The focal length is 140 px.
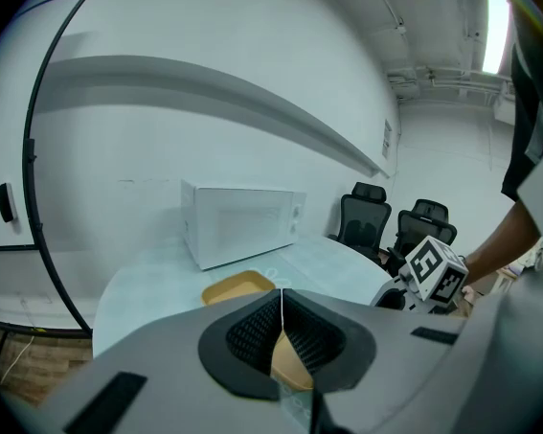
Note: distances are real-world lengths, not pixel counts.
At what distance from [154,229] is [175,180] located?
265mm

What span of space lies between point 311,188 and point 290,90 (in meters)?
0.75

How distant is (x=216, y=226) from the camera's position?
396 mm

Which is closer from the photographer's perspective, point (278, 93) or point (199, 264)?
point (199, 264)

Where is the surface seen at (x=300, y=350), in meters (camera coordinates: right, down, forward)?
(0.018, 0.088, 0.074)

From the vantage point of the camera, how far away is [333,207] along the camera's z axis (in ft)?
4.91

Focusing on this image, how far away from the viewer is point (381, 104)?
138.3 centimetres

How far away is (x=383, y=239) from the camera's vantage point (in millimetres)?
2417

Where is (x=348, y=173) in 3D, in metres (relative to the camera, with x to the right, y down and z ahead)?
(0.870, -0.497, 1.495)

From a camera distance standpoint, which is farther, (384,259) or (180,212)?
(384,259)

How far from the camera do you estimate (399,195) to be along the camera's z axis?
7.072 ft

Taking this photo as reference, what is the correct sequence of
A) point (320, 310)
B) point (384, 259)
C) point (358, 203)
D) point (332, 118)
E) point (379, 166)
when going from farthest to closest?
point (384, 259) → point (379, 166) → point (358, 203) → point (332, 118) → point (320, 310)

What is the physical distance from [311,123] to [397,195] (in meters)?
2.48

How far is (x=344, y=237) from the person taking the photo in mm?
1342

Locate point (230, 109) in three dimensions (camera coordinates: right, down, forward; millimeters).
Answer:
(-223, -572, 659)

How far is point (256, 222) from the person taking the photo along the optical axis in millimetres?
485

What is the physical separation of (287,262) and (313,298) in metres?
0.47

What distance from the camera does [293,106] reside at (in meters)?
0.72

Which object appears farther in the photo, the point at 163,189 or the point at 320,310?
the point at 163,189

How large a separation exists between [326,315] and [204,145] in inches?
31.68

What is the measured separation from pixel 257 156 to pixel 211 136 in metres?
0.29

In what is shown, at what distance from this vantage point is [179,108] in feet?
1.72

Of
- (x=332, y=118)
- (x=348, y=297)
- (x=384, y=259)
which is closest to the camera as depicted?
(x=348, y=297)
